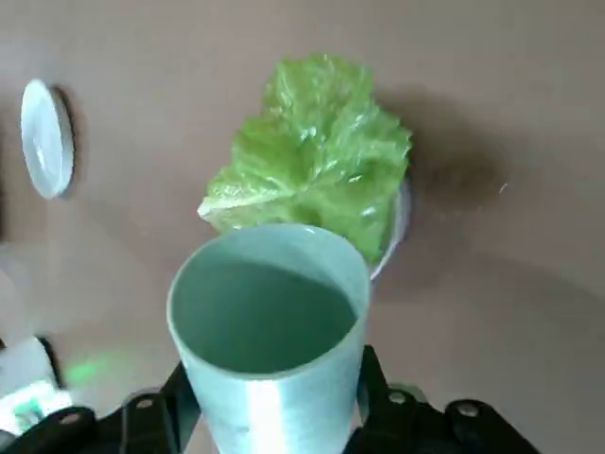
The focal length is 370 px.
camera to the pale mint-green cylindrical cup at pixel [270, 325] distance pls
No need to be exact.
158 millimetres.
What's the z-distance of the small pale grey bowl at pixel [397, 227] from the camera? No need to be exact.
205 millimetres.
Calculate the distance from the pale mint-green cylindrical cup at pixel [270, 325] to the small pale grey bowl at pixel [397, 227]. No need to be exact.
92 millimetres.
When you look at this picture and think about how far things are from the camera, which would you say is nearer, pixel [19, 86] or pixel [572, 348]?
Pixel [572, 348].
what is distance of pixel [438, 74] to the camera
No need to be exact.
223 millimetres.
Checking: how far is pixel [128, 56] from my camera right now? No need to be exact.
430 millimetres.
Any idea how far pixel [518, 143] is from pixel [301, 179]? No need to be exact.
126 millimetres.
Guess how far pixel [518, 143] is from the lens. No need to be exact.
202 millimetres.
